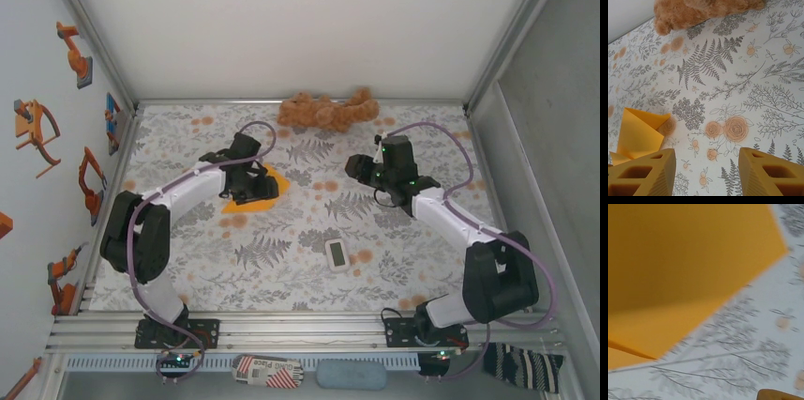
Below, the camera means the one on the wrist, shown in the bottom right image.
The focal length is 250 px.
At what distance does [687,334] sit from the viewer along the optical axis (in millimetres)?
158

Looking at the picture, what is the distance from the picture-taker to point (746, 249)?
0.128 metres

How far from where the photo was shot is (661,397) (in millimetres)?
159

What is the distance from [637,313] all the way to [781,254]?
83mm

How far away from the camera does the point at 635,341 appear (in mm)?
139

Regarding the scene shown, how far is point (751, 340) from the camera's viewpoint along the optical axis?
0.182m

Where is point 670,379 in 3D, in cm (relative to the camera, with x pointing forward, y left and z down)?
(16.0, 2.4, 5.1)

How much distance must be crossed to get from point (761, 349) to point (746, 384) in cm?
2.8

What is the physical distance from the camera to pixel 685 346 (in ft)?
0.528

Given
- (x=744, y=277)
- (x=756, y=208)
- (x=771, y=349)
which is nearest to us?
(x=756, y=208)

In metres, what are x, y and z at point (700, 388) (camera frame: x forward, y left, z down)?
(0.170, 0.004, 0.061)

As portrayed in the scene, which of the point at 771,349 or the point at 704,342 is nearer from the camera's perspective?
the point at 704,342

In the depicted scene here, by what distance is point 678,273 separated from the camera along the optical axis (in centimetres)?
12.4

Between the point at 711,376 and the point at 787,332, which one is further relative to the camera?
the point at 787,332

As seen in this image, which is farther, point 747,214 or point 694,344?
point 694,344

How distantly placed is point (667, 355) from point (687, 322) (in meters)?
0.028

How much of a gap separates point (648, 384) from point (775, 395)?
94 millimetres

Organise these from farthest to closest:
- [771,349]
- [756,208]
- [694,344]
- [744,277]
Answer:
[771,349], [694,344], [744,277], [756,208]

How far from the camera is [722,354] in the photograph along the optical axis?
17.3cm

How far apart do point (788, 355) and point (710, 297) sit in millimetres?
95

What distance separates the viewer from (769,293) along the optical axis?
18.2 centimetres

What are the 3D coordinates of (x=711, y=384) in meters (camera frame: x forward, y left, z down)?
(0.173, -0.004, 0.058)

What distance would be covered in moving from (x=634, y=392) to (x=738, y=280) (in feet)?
0.309
